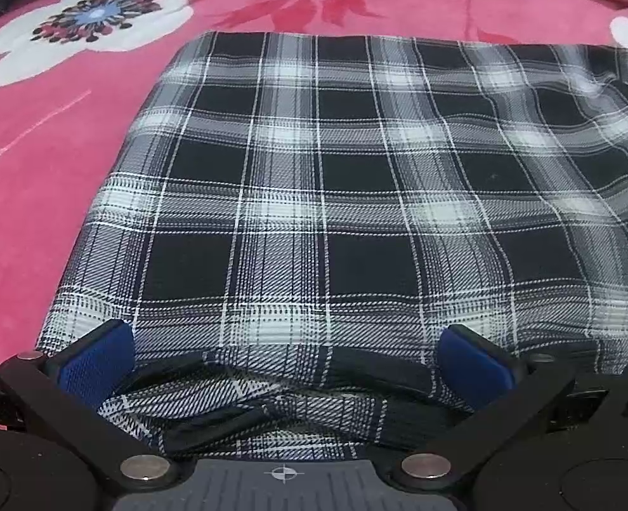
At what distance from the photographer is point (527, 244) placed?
0.169 metres

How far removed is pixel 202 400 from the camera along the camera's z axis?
0.411ft

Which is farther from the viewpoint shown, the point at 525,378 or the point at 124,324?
the point at 124,324

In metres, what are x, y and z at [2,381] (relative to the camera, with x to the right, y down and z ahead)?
(-0.058, 0.025, 0.074)

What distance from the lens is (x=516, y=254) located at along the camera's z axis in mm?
166

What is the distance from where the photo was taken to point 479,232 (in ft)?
0.577

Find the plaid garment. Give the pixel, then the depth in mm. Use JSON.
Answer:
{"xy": [380, 194], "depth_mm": 194}

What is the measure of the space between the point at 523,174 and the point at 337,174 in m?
0.088

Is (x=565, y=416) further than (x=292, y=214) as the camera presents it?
No

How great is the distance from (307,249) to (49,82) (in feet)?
0.853

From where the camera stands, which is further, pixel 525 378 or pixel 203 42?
pixel 203 42

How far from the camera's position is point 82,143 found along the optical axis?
0.238 m

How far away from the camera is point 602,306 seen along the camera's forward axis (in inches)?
5.91

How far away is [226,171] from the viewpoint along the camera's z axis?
0.197 meters

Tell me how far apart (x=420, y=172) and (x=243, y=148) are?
80 millimetres

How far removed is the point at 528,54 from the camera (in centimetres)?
26.7

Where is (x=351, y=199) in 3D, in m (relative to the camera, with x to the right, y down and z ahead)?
(0.015, -0.022, 0.191)

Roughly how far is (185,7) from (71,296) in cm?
32.9
